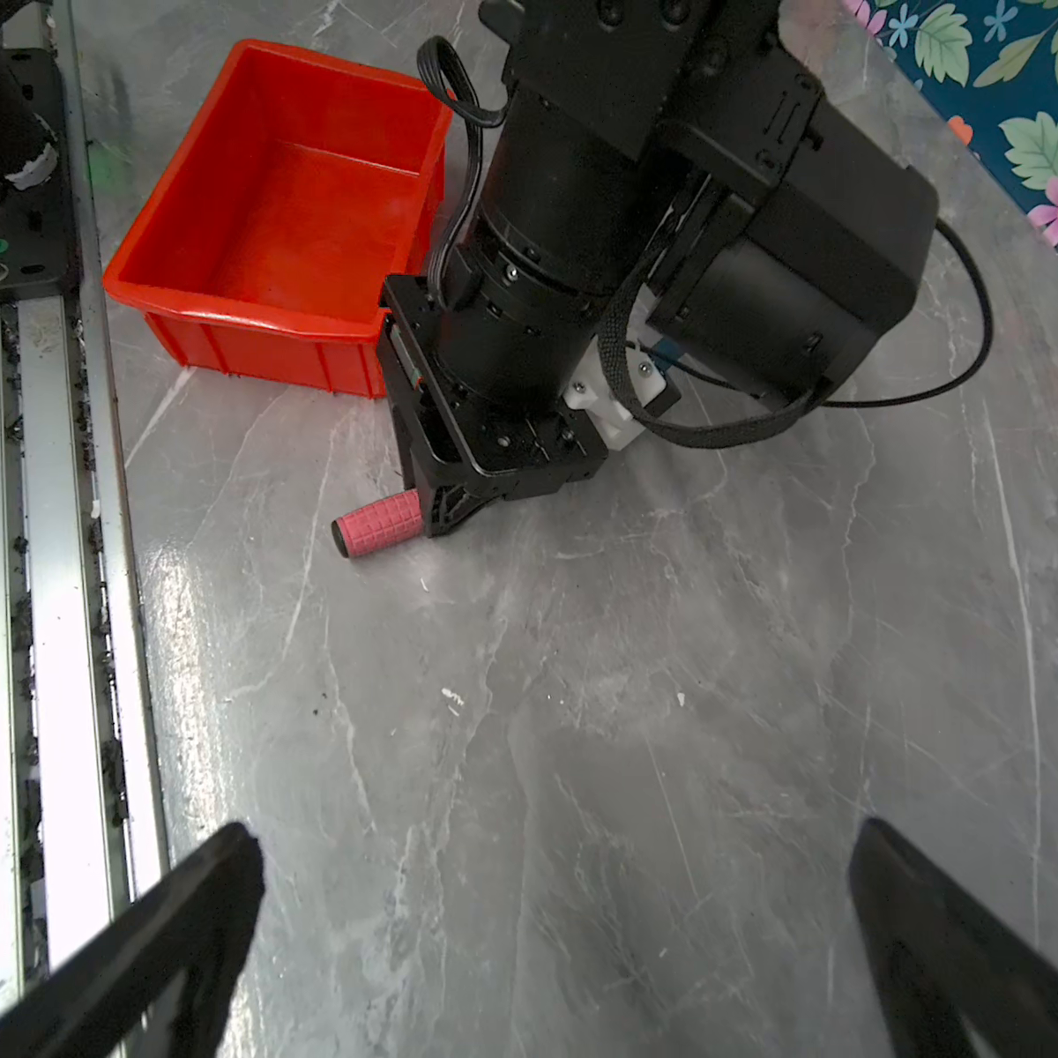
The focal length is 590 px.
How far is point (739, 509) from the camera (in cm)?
36.6
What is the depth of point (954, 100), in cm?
58.7
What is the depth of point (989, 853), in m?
0.302
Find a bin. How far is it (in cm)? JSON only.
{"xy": [306, 212], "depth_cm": 40.0}
